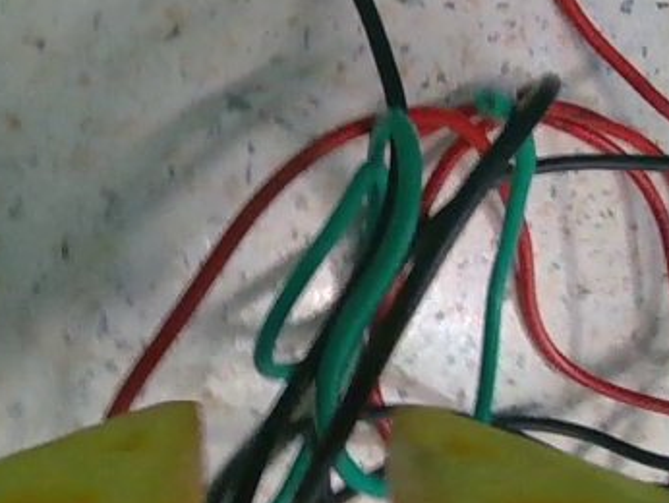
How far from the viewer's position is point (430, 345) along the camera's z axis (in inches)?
6.20

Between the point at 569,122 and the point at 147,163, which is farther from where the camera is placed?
the point at 569,122

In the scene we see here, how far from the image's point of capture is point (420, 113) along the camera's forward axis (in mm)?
138

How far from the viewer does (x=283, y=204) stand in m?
0.134

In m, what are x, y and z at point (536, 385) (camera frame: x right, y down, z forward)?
(0.045, 0.030, 0.175)

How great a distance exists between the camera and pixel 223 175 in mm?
127

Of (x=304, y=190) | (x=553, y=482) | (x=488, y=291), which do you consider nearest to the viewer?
(x=553, y=482)

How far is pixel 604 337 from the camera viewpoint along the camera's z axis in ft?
0.605

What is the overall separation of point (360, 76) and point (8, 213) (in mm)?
66

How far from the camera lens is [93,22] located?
0.363 feet

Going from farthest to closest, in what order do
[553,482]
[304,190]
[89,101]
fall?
[304,190] → [89,101] → [553,482]

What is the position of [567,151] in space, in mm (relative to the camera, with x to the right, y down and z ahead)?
(51, -22, 167)

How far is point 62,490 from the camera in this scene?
0.073 meters

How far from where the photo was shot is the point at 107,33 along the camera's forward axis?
0.368 ft

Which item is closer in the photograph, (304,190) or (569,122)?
(304,190)

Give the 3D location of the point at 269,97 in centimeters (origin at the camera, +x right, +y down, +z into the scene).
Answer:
(-1.1, -2.7, 12.8)

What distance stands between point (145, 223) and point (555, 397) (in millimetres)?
106

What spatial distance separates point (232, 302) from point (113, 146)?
0.035m

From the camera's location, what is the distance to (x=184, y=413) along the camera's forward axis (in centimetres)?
8.8

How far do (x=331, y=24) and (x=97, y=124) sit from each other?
1.79 inches

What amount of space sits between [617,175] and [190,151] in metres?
0.104

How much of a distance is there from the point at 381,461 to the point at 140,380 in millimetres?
57
